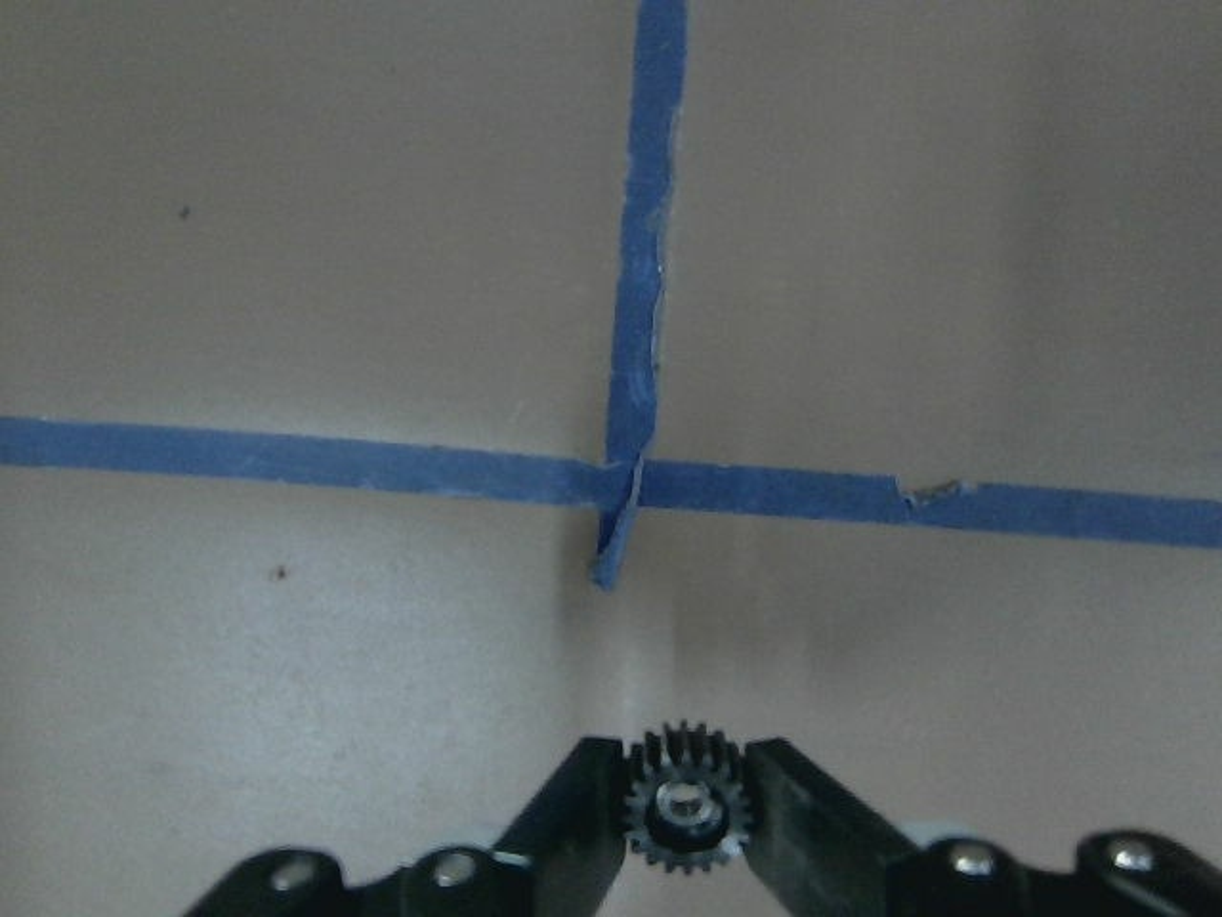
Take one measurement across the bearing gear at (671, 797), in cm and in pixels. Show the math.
Actual size ~ 1.8 cm
Edges: (627, 797), (745, 797)
Size in pixels = 745 - 627 = 118 px
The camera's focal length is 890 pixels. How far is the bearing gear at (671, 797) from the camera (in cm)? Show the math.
Distance = focal length * actual size / size in pixels = 890 * 1.8 / 118 = 13.6 cm
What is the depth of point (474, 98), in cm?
17.4
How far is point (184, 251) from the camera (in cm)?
17.9
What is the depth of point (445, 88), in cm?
17.4
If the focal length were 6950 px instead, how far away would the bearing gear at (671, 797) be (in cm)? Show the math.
Distance = focal length * actual size / size in pixels = 6950 * 1.8 / 118 = 106.0 cm
